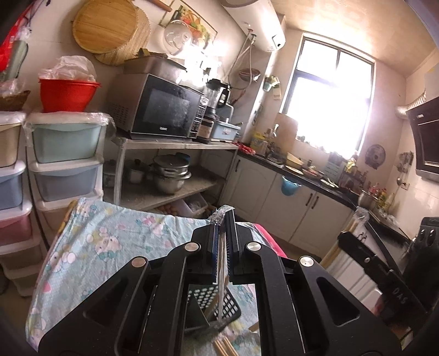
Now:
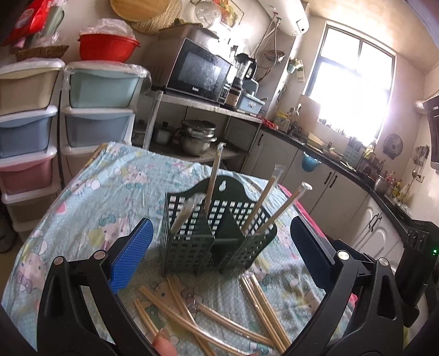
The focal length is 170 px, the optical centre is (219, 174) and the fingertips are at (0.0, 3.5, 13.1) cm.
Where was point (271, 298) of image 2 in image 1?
[243, 354]
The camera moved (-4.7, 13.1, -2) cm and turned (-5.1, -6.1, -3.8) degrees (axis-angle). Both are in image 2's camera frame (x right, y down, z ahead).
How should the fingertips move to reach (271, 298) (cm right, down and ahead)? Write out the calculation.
Match in image 1: (243, 354)
Lens distortion: too large to triangulate
Estimated depth: about 24.0 cm
Right of the camera: about 9.7 cm
Down from the camera: about 22.9 cm
From the fingertips = (right, down, depth) - fingertips = (9.7, 22.9, 24.0) - (0.0, 3.5, 13.1) = (9.7, 19.4, 10.9) cm
Between the fingers? no
